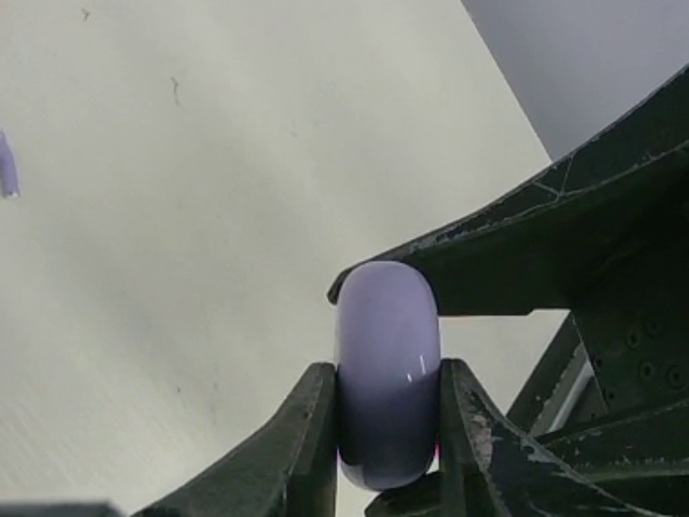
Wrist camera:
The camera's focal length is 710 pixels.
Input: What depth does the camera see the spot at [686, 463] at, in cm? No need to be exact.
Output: The camera is 12 cm from the spot at [686, 463].
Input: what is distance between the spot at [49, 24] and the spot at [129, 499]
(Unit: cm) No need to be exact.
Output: 24 cm
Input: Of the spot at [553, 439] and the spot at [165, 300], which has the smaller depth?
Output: The spot at [553, 439] sits closer.
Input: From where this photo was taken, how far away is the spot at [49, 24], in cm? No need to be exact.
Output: Around 37 cm.
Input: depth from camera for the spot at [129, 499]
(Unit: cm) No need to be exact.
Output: I'd estimate 32 cm.
